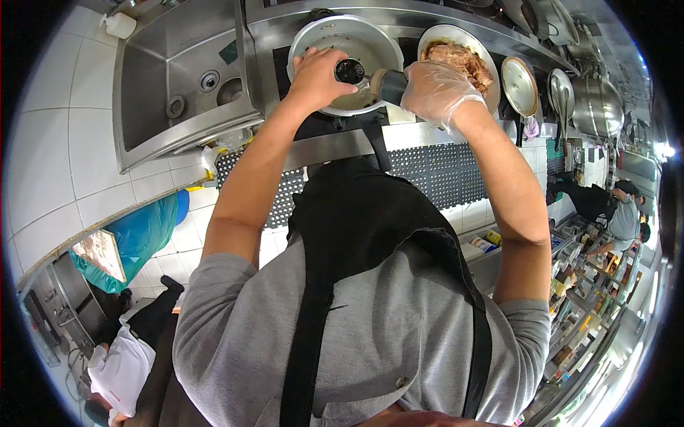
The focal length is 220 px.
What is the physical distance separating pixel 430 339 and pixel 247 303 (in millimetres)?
186

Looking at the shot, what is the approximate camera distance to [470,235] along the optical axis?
163.0cm

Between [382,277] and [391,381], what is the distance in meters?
0.122

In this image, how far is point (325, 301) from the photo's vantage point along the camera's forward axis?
19.6cm

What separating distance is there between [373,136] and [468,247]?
1467 millimetres

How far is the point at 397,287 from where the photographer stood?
0.223m

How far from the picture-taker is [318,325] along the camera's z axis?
178 mm

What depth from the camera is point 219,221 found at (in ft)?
1.007

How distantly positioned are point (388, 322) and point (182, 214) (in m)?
1.601

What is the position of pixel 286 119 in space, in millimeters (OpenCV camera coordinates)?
(-90, -148, 325)

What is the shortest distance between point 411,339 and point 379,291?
0.066 m

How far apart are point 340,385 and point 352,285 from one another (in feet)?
0.344

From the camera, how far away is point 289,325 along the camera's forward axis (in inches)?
6.96

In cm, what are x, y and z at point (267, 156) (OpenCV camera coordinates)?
(-12.0, -8.8, 33.1)

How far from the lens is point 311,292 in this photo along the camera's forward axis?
20.4 centimetres

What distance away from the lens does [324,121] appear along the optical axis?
58.3 cm

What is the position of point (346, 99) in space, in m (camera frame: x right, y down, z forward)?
(0.011, -0.290, 0.520)

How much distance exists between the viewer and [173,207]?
107.4 cm
